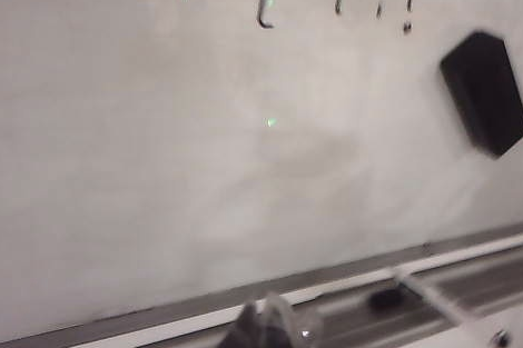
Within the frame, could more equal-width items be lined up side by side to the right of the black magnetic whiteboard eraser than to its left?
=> no
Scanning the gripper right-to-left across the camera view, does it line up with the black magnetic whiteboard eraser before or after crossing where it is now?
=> before
